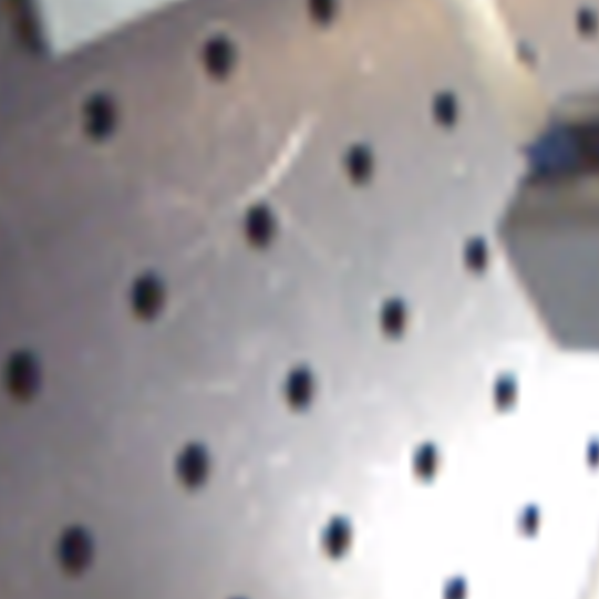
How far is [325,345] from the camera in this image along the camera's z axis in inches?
8.12

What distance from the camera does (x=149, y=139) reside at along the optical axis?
0.600 feet

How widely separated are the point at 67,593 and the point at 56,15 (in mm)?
72

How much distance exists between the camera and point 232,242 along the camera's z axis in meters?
0.193

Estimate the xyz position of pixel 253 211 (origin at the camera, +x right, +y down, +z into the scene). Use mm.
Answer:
(-9, -12, 203)

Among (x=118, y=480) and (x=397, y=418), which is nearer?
(x=118, y=480)

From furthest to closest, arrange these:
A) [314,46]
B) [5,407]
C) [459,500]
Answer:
[459,500] → [314,46] → [5,407]

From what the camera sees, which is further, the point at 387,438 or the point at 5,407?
the point at 387,438

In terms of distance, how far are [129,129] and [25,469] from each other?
0.046 metres

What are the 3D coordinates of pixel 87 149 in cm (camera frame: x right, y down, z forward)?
(-3.5, -1.8, 17.6)

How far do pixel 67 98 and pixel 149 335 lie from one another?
34 mm

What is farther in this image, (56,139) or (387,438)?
(387,438)

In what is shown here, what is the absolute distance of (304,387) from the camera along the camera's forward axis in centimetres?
20.8

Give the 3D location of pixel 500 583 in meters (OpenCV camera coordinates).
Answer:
(0.045, 0.048, 0.237)

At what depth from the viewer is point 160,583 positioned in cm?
18.7

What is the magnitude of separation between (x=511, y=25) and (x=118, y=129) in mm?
96

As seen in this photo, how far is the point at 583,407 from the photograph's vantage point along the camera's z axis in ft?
0.823

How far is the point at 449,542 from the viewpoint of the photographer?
227 millimetres

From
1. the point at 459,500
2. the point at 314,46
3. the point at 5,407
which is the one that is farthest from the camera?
the point at 459,500

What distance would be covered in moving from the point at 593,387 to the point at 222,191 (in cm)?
10.8

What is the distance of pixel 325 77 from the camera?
0.204 metres

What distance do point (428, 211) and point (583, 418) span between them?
0.062m

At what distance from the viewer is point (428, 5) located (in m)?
0.218
